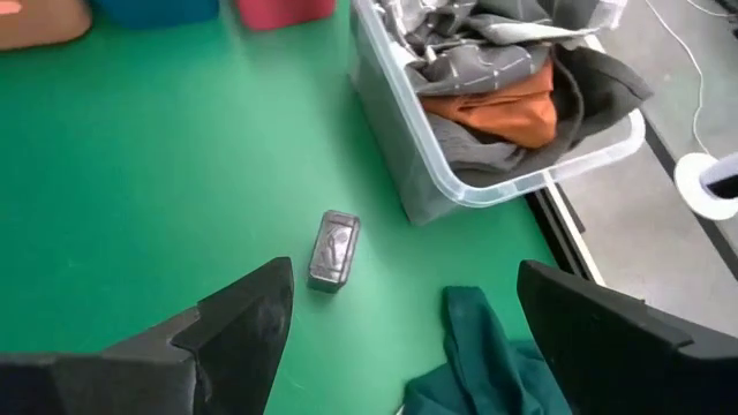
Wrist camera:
> How far does the teal cloth seen at x=484, y=357 sit from the gripper fingertips? In meters, please. Leave out the unit.
0.283
